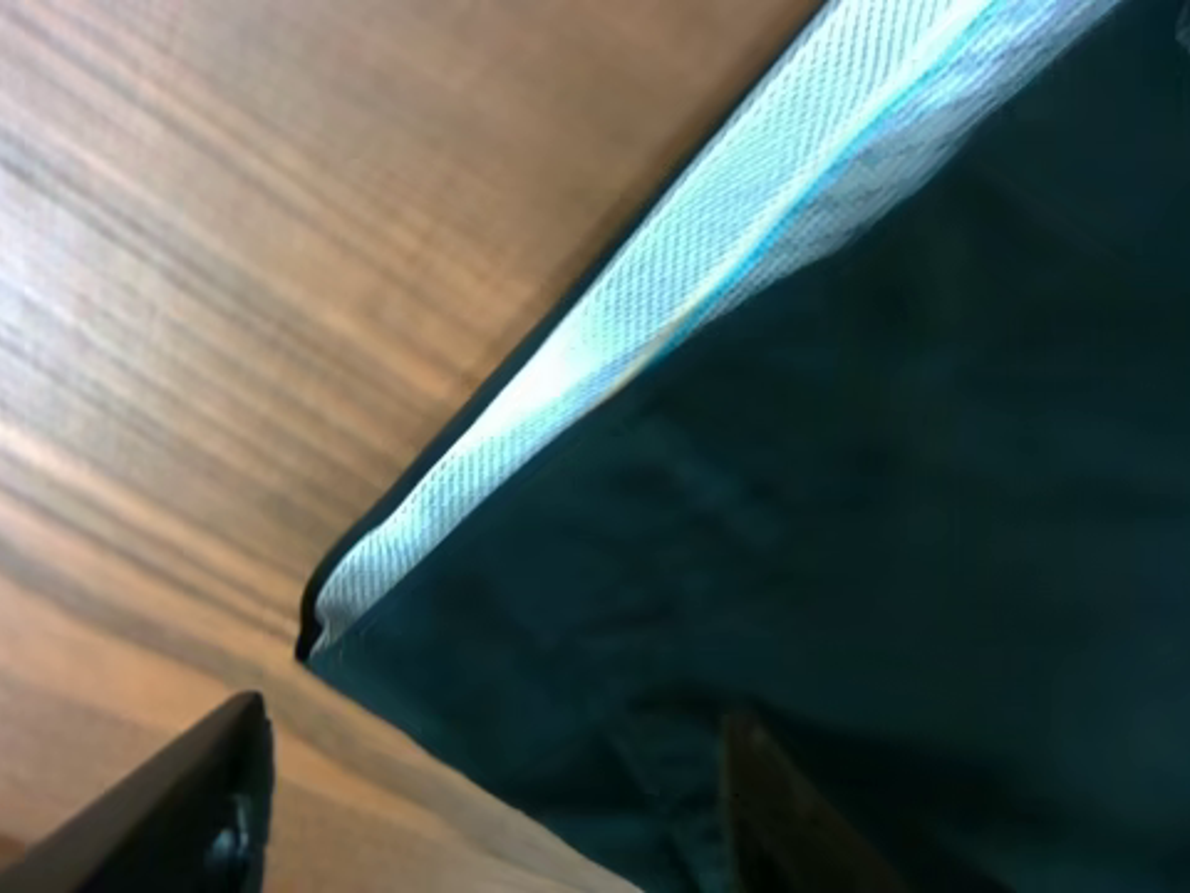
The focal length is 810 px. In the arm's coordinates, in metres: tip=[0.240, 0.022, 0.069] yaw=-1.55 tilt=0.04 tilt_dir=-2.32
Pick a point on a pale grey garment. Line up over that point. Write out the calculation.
Pale grey garment: pixel (893, 73)
Going straight down, the gripper lands at: (486, 424)
Gap right in the image: about 0.070 m
Gap up in the image: about 0.069 m
Image right, in the arm's axes = (cos(yaw), sin(yaw)) = (cos(-1.55), sin(-1.55)) = (0.021, -1.000)
Image up, in the arm's axes = (-sin(yaw), cos(yaw)) = (1.000, 0.021)
Move = gap right * image right + gap up * image up = 0.070 * (0.021, -1.000) + 0.069 * (1.000, 0.021) = (0.070, -0.069) m
Goal = tip + move = (0.240, 0.022) + (0.070, -0.069) = (0.310, -0.047) m
Length of the move = sqrt(0.070^2 + (-0.069)^2) = 0.098 m
Lined up already (within 0.02 m)? 0.098 >= 0.02, so no
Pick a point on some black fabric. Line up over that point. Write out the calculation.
Black fabric: pixel (906, 532)
Going straight down, the gripper lands at: (486, 424)
Gap right in the image: about 0.095 m
Gap up in the image: about -0.026 m
Image right, in the arm's axes = (cos(yaw), sin(yaw)) = (cos(-1.55), sin(-1.55)) = (0.021, -1.000)
Image up, in the arm's axes = (-sin(yaw), cos(yaw)) = (1.000, 0.021)
Move = gap right * image right + gap up * image up = 0.095 * (0.021, -1.000) + (-0.026) * (1.000, 0.021) = (-0.024, -0.096) m
Goal = tip + move = (0.240, 0.022) + (-0.024, -0.096) = (0.216, -0.074) m
Length of the move = sqrt((-0.024)^2 + (-0.096)^2) = 0.099 m
Lined up already (within 0.02 m)? 0.099 >= 0.02, so no
